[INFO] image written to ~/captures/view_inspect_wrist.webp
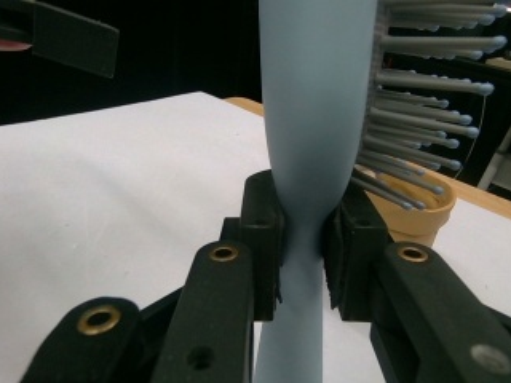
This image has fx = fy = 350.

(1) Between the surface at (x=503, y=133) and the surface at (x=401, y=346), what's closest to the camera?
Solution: The surface at (x=401, y=346).
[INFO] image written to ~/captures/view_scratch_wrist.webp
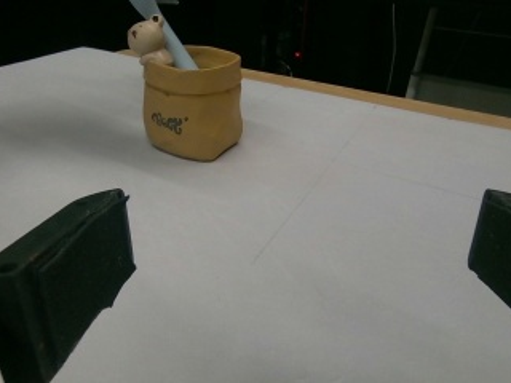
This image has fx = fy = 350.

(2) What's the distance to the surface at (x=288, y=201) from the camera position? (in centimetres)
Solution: ~24.6 cm.
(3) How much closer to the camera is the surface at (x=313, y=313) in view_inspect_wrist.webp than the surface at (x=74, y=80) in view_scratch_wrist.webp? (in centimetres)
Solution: 37.0 cm.
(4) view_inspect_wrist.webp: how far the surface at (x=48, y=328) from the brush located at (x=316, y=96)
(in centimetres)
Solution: ~20.1 cm.
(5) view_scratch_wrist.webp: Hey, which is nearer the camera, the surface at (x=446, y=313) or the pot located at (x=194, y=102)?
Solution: The surface at (x=446, y=313).
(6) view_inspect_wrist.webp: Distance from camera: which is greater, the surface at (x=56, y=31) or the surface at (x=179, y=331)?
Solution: The surface at (x=56, y=31).
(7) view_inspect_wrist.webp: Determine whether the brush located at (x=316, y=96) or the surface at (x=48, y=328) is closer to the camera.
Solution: The brush located at (x=316, y=96).
